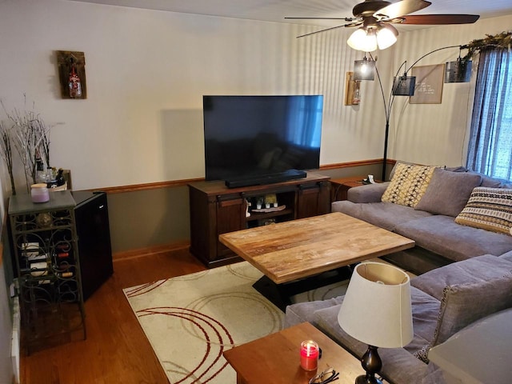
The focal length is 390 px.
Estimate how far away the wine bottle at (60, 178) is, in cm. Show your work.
Edge pixels: (58, 169), (61, 185)
Real size ≈ 13.5 cm
Apparent size = √((61 − 58)² + (185 − 169)²) = 16 px
Distance from the camera = focal length × real size ÷ apparent size = 390 × 13.5 ÷ 16 = 329.1 cm
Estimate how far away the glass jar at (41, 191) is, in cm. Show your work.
Edge pixels: (40, 183), (40, 203)
Real size ≈ 12.7 cm
Apparent size = 203 − 183 = 20 px
Distance from the camera = focal length × real size ÷ apparent size = 390 × 12.7 ÷ 20 = 247.7 cm
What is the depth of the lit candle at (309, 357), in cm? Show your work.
Edge pixels: (309, 340), (309, 371)
Real size ≈ 11.7 cm
Apparent size = 371 − 340 = 31 px
Distance from the camera = focal length × real size ÷ apparent size = 390 × 11.7 ÷ 31 = 147.2 cm
